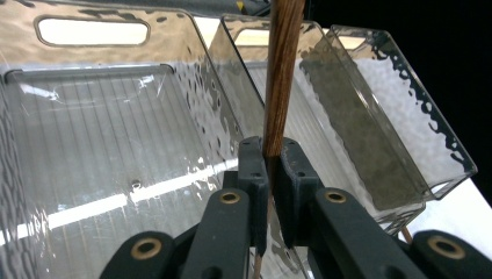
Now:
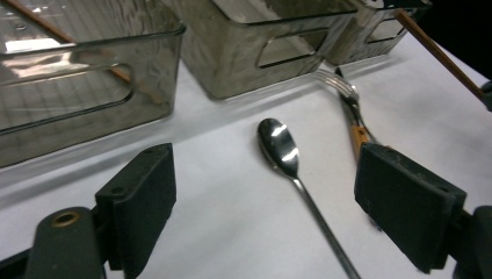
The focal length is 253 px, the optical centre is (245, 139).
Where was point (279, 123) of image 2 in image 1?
out of view
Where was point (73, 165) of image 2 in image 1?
out of view
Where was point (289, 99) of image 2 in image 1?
hidden
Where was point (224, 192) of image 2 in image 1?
out of view
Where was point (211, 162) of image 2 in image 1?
out of view
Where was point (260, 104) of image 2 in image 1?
hidden
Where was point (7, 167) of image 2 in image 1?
out of view
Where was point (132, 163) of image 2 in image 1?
on the gripper
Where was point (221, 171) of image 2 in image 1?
out of view
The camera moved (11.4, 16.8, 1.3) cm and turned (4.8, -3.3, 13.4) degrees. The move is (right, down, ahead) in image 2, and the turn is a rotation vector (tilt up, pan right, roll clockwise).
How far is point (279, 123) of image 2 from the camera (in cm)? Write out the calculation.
Match in image 1: out of view, so can't triangulate
Depth ≈ 21.2 cm
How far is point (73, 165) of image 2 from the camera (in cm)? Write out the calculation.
Match in image 1: out of view, so can't triangulate
Depth ≈ 15.9 cm
